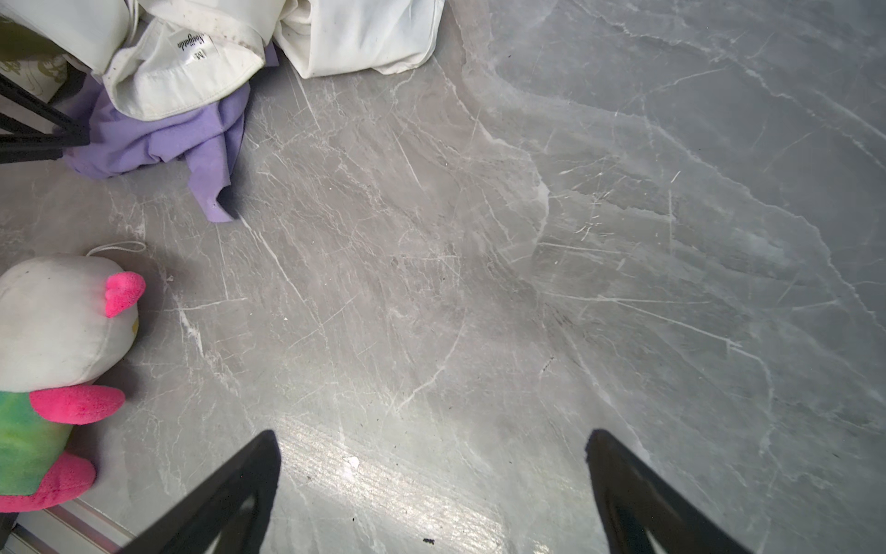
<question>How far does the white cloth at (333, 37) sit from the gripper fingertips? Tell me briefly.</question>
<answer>314 mm from the fingertips.</answer>
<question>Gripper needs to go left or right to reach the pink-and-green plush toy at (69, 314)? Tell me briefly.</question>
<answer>I'm going with left.</answer>
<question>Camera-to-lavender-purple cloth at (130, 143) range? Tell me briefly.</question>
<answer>313 mm.</answer>
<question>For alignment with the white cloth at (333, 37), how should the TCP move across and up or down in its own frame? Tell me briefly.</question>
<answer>The gripper should go 84 mm left and 134 mm up.</answer>
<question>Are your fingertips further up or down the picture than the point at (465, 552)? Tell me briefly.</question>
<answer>The fingertips are further up in the picture.</answer>
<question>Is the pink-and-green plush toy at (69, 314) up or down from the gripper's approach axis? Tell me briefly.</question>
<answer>Move the gripper down.</answer>
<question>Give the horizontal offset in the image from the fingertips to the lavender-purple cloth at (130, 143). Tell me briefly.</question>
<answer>Just about 302 mm left.</answer>
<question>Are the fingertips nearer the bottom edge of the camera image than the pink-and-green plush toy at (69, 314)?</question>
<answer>Yes.</answer>
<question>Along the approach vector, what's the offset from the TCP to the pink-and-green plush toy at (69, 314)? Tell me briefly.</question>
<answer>Close to 148 mm.</answer>
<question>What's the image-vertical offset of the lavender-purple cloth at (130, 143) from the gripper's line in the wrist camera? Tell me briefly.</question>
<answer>Approximately 52 mm up.</answer>
